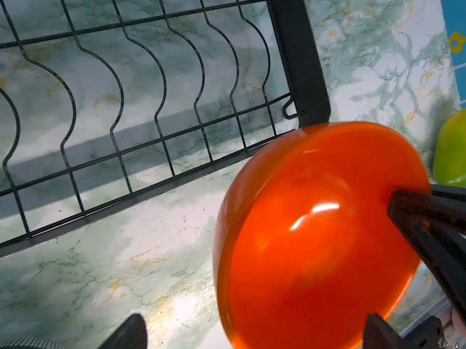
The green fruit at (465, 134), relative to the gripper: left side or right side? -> Pretty sure it's right.
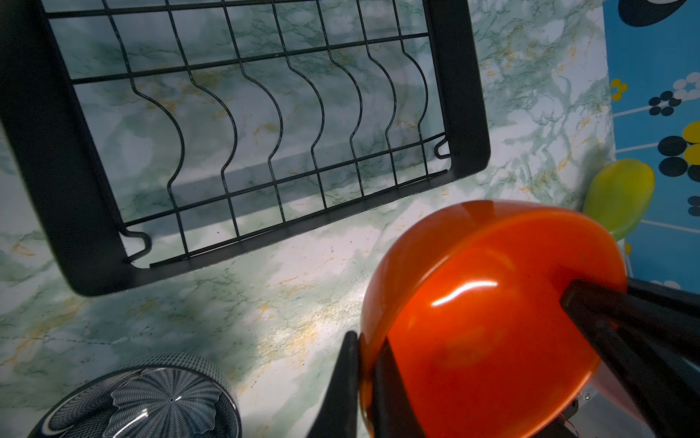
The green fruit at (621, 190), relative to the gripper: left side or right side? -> Pretty sure it's right.
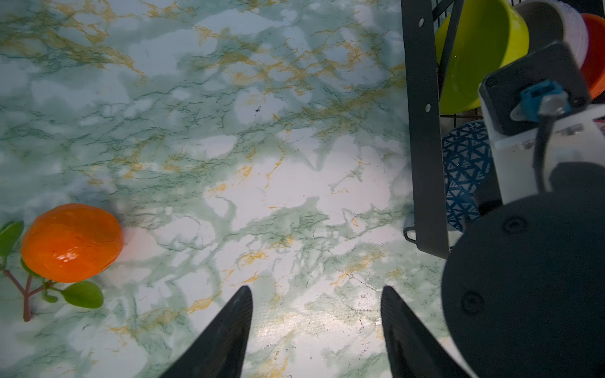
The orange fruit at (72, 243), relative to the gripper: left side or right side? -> Pretty sure it's left.
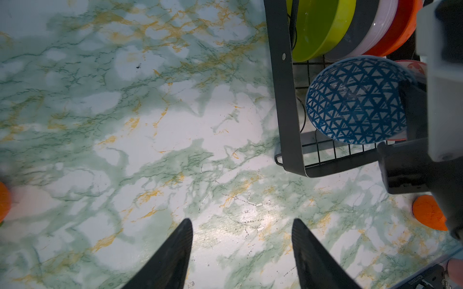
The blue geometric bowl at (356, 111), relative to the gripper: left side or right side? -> Pretty sure it's right.
